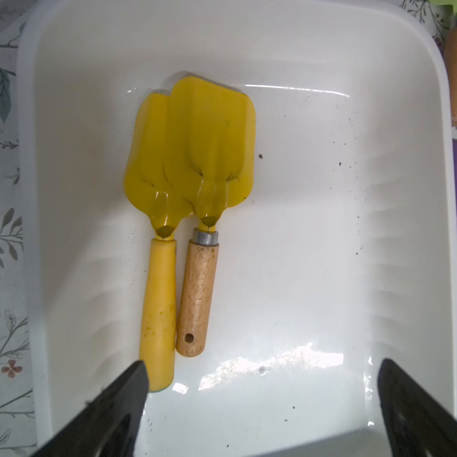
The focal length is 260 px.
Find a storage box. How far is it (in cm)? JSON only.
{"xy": [291, 277], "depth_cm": 21.7}
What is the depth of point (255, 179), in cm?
21.0
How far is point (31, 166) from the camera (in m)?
0.124
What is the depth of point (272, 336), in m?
0.214
